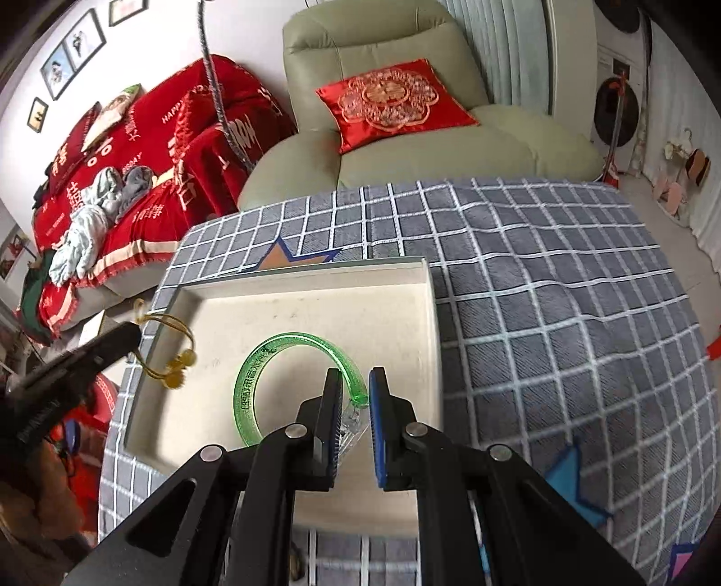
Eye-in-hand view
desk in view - yes
